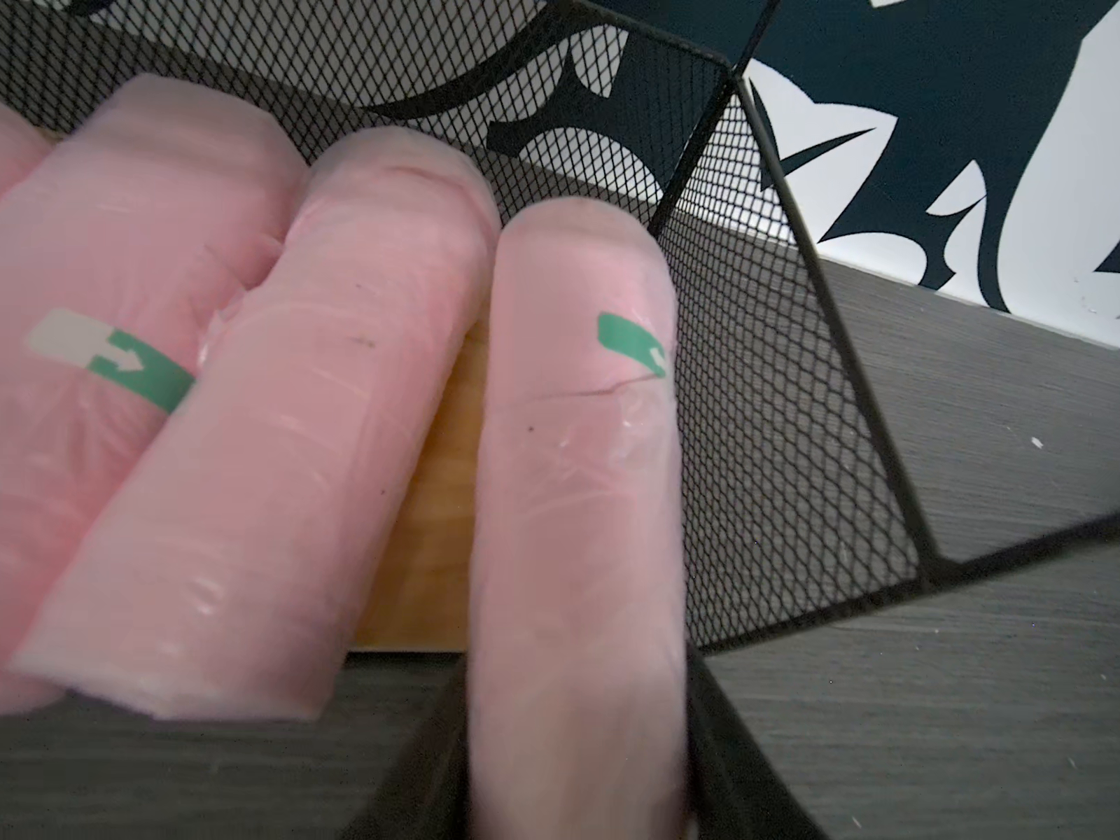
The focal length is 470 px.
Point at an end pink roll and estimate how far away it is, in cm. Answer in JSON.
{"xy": [201, 610], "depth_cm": 7.5}
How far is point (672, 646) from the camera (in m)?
0.073
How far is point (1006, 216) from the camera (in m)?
0.327
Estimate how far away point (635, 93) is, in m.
0.265
